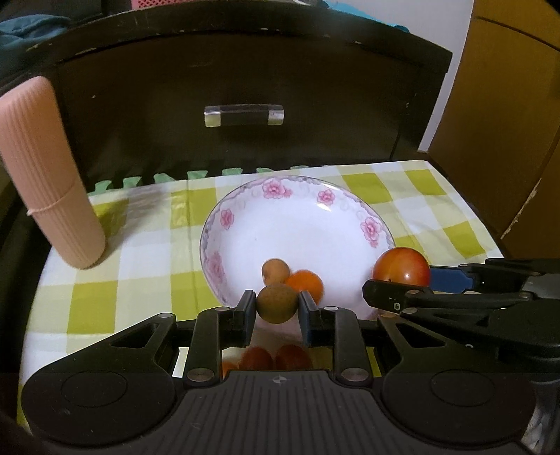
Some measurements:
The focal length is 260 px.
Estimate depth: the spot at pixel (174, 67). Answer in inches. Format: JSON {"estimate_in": 8.9}
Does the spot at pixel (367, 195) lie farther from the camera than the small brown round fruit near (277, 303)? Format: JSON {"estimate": true}
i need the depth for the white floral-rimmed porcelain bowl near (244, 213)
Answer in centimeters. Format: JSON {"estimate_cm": 26.8}
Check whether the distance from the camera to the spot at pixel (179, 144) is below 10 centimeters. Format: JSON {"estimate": false}
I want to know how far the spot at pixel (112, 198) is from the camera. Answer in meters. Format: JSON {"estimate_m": 0.283}
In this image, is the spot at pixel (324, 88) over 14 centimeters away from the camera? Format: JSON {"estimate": true}
